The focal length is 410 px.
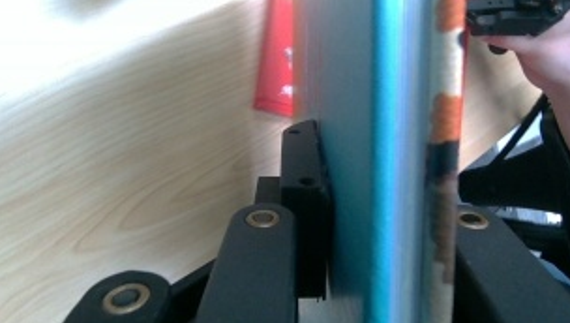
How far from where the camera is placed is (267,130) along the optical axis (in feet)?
1.052

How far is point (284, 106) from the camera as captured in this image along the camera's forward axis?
0.315 meters

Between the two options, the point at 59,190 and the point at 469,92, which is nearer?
the point at 59,190

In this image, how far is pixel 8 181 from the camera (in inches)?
9.25

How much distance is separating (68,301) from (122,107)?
0.402ft

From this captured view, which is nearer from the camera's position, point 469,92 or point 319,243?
point 319,243

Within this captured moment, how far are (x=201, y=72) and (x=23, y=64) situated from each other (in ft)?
0.352

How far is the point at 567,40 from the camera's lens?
36.6 cm

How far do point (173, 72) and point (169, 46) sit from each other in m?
0.018

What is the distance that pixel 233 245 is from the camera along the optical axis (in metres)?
0.069

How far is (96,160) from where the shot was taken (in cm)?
25.7

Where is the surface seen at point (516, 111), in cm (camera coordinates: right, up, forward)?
(30.0, 6.4, 51.2)

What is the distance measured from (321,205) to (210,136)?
0.733ft

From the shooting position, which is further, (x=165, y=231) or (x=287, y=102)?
(x=287, y=102)

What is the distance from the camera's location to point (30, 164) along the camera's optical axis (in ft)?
0.788

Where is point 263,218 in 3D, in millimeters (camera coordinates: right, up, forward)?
(-4, -11, 78)

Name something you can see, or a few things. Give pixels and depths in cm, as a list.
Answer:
- book [390, 66]: 5.3 cm

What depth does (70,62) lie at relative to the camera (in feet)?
0.819
